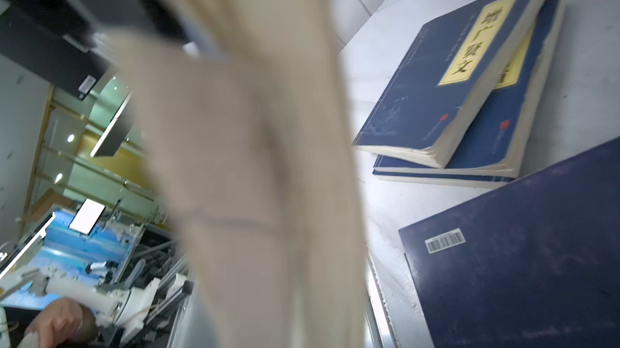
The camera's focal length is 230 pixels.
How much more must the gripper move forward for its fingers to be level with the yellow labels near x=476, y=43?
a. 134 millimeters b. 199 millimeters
b. 199 millimeters
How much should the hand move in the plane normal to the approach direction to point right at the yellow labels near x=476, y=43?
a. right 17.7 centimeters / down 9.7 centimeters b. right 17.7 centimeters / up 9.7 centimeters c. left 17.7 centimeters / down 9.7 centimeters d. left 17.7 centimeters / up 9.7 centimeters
b. right 17.7 centimeters / up 9.7 centimeters
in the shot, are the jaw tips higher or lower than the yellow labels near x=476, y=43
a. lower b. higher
a. lower
